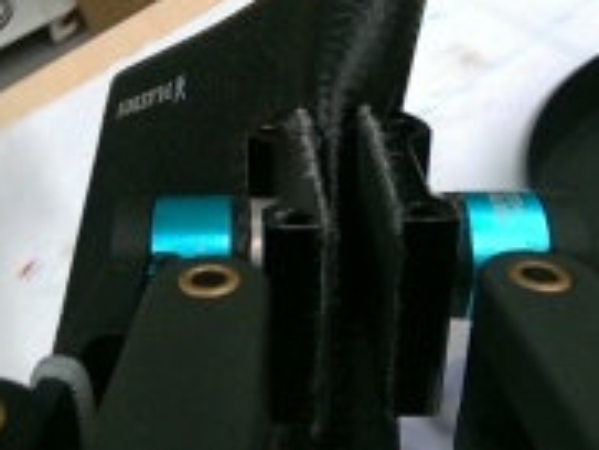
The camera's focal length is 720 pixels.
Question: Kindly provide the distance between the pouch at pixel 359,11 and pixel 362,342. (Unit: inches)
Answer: approx. 2.5 in

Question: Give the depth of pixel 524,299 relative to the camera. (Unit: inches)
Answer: approx. 3.0 in

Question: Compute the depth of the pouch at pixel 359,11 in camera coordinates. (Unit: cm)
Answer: approx. 13.2 cm

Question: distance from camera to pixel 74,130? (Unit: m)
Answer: approx. 0.413 m

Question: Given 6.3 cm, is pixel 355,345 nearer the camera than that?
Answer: no

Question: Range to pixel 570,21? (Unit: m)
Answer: approx. 0.348 m

